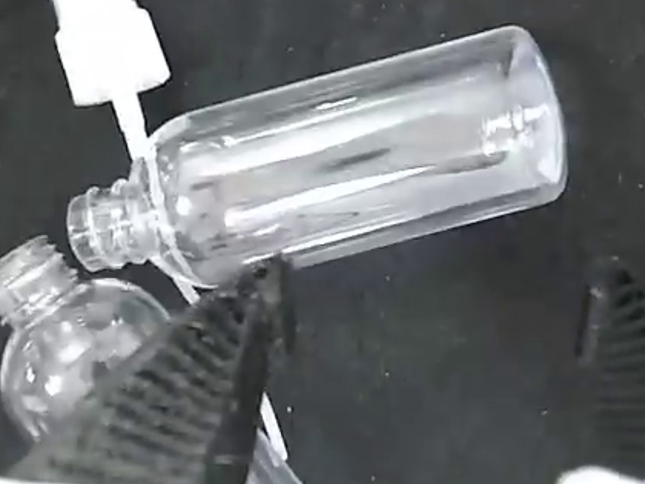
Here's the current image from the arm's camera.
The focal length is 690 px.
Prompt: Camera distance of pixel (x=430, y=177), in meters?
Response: About 0.145 m.

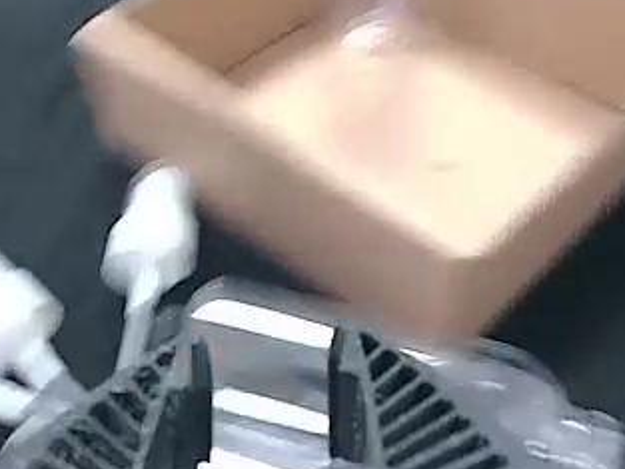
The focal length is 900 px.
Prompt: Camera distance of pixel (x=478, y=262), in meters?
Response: About 0.240 m.

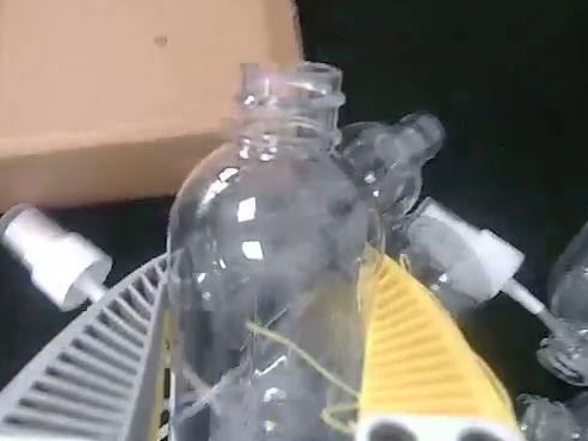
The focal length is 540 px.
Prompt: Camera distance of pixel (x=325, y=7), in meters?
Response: About 0.337 m.

